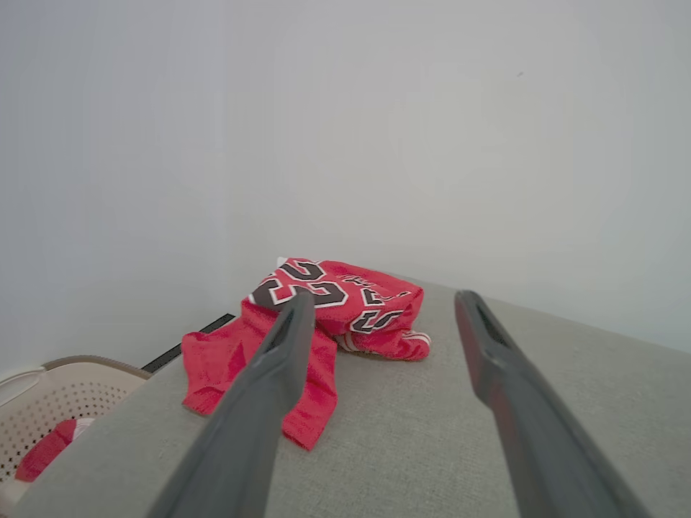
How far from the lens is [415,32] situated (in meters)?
0.574

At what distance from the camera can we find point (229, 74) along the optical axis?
0.736 m

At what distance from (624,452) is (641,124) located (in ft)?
1.627

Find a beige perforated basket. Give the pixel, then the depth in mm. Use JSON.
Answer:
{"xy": [14, 425], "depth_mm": 565}

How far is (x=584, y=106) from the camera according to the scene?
51.3cm

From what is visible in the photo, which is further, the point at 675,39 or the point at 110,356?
the point at 110,356

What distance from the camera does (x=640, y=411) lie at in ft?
0.998

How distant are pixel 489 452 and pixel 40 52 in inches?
28.66

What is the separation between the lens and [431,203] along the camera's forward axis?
2.160 feet

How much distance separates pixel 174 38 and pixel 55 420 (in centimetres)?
69.2

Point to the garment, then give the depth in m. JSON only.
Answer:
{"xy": [353, 306], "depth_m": 0.317}

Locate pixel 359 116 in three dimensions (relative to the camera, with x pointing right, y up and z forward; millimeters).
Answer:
(26, 268, 660)

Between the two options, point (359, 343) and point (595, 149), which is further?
point (595, 149)

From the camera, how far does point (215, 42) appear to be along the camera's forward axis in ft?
2.393

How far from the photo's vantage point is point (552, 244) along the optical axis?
0.598 m

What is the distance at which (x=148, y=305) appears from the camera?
0.760 m

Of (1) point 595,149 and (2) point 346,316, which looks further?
(1) point 595,149

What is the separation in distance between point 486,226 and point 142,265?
0.664m

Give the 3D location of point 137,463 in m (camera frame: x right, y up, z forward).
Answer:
(-0.150, -0.149, 0.270)
